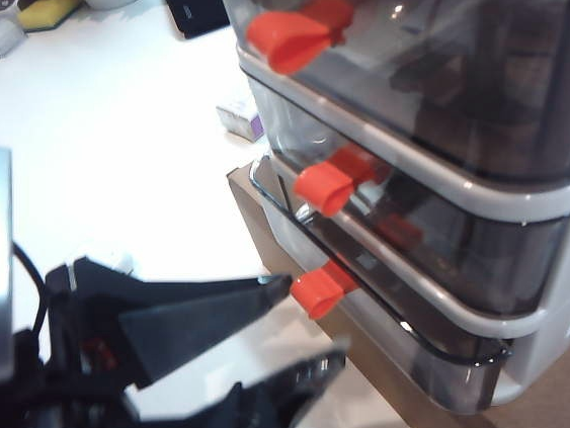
The depth of the surface at (157,272) is 15 in.
The depth of the surface at (502,125) is 3 in.
The depth of the surface at (153,120) is 21 in.
The depth of the surface at (12,108) is 26 in.
